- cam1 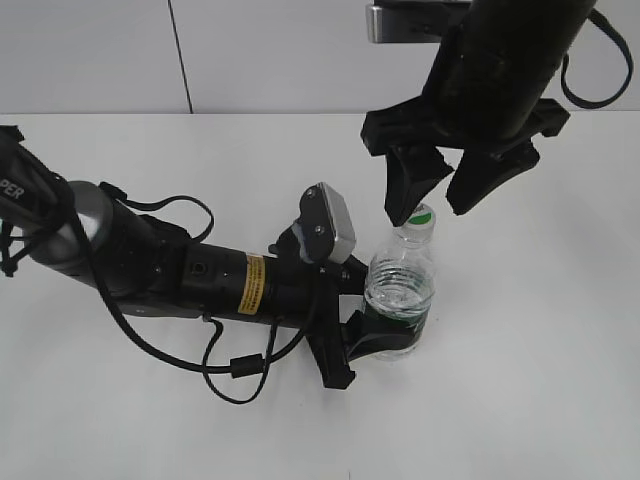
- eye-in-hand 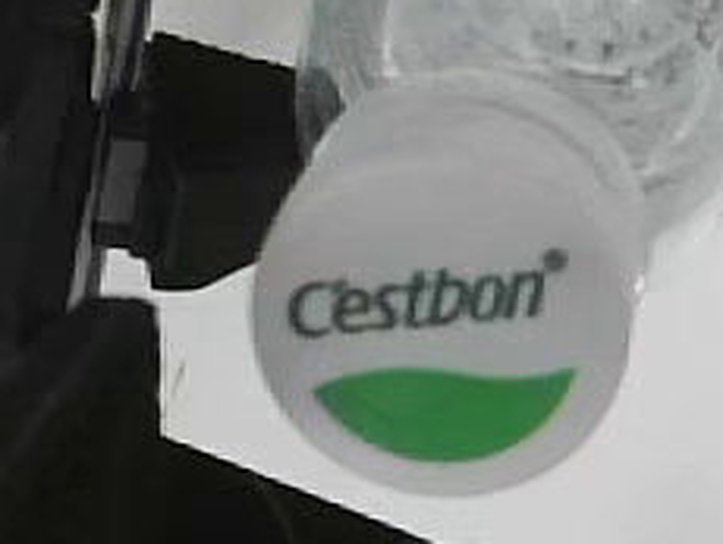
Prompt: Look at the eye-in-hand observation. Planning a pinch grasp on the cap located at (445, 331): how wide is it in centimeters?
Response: 2.9 cm

